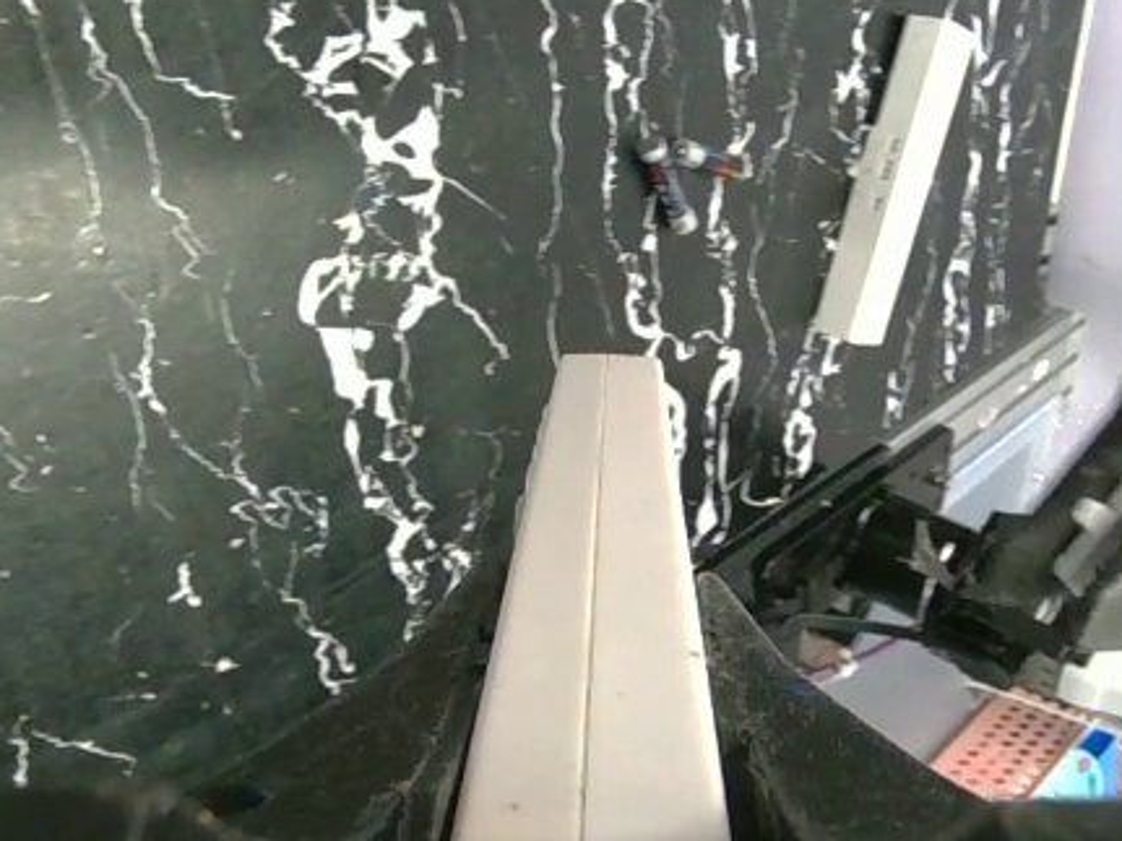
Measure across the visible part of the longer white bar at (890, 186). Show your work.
Actual size ≈ 15.0 cm
Edge pixels: (842, 339), (943, 22)
Size in the image = √((943 - 842)² + (339 - 22)²) = 333 px
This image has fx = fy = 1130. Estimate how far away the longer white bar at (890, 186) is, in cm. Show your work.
Depth = focal length × actual size / size in the image = 1130 × 15.0 / 333 = 50.9 cm
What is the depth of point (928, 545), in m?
0.628
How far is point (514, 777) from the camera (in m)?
0.080
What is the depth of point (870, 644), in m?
0.738
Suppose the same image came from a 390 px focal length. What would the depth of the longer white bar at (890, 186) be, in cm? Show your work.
Depth = focal length × actual size / size in the image = 390 × 15.0 / 333 = 17.6 cm
